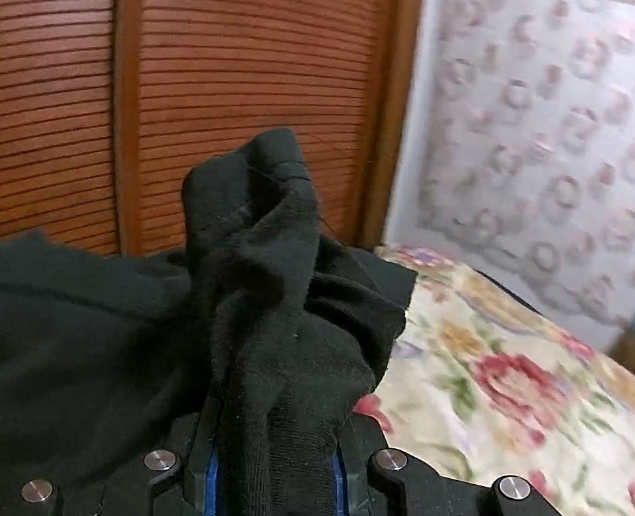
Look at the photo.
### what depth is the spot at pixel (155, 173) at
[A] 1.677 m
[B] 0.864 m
B

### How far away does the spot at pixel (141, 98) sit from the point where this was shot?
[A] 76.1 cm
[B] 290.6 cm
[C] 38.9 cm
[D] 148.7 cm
A

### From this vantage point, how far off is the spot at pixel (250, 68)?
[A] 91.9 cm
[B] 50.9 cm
A

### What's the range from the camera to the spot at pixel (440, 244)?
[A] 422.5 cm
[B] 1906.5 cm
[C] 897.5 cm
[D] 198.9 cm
D

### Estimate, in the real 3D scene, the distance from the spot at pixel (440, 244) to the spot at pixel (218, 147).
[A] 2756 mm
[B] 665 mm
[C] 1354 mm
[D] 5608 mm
C

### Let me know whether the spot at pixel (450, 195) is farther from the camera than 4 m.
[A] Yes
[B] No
B

